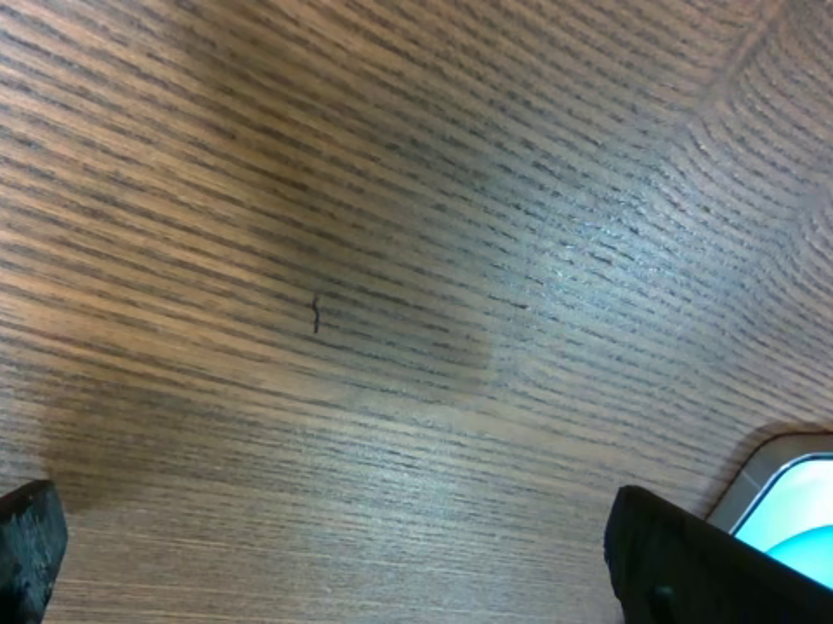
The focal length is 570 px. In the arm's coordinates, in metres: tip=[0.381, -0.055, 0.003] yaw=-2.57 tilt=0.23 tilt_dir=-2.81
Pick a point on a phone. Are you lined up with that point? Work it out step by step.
Phone: at (807, 508)
Going straight down, the gripper lands at: (322, 452)
Gap right in the image ≈ 0.126 m
Gap up in the image ≈ -0.037 m
Image right, in the arm's axes = (cos(yaw), sin(yaw)) = (cos(-2.57), sin(-2.57)) = (-0.841, -0.541)
Image up, in the arm's axes = (-sin(yaw), cos(yaw)) = (0.541, -0.841)
Move = gap right · image right + gap up · image up = 0.126 · (-0.841, -0.541) + (-0.037) · (0.541, -0.841) = (-0.126, -0.037) m
New position = tip + move = (0.381, -0.055) + (-0.126, -0.037) = (0.255, -0.092) m
Distance to move = √((-0.126)² + (-0.037)²) = 0.131 m
Lined up (within 0.02 m)? 0.131 ≥ 0.02, so no
